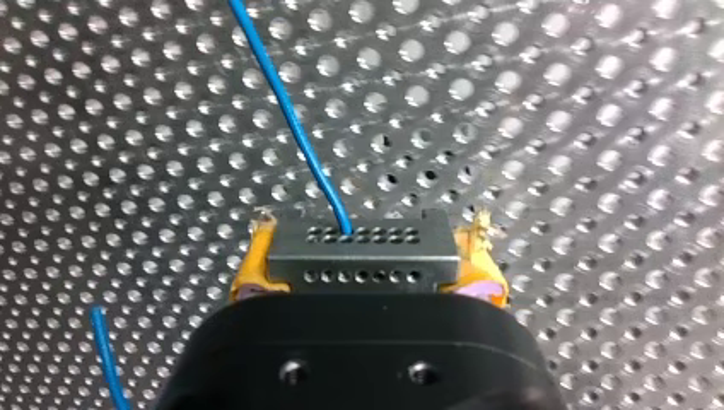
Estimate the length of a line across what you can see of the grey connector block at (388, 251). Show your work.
Real span ≈ 4.2 cm
Edges: (270, 251), (456, 251)
Span in the image = 456 − 270 = 186 px
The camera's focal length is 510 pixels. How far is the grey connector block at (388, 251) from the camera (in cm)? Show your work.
Distance = focal length × real span ÷ span in the image = 510 × 4.2 ÷ 186 = 11.5 cm
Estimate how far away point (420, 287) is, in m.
0.115
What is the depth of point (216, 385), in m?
0.071
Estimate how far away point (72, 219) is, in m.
0.322
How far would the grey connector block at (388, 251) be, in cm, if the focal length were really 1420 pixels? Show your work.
Distance = focal length × real span ÷ span in the image = 1420 × 4.2 ÷ 186 = 32.1 cm
